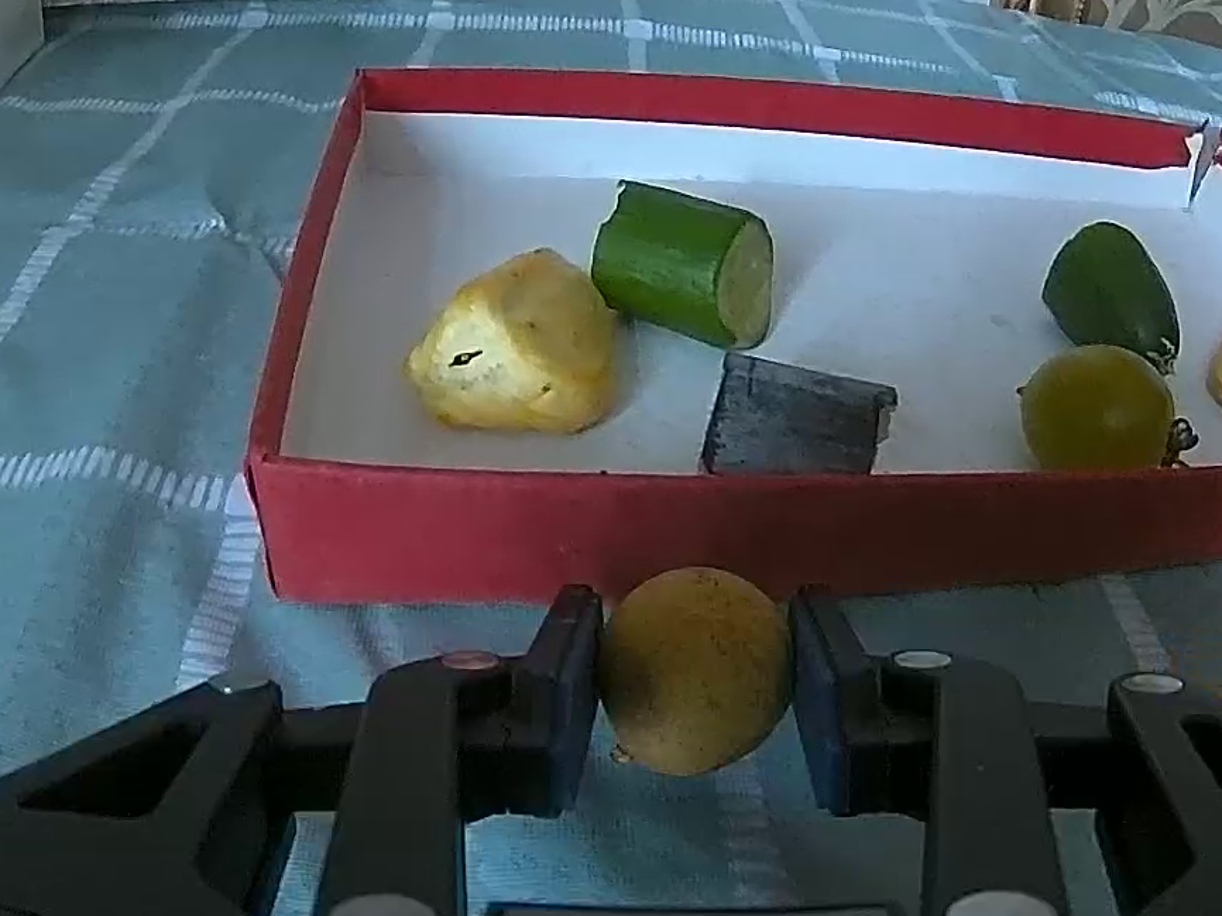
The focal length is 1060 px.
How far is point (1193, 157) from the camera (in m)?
0.376
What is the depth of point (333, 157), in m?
0.259
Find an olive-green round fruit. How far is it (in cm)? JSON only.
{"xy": [692, 669], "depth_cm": 12.9}
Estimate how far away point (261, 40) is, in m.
0.411
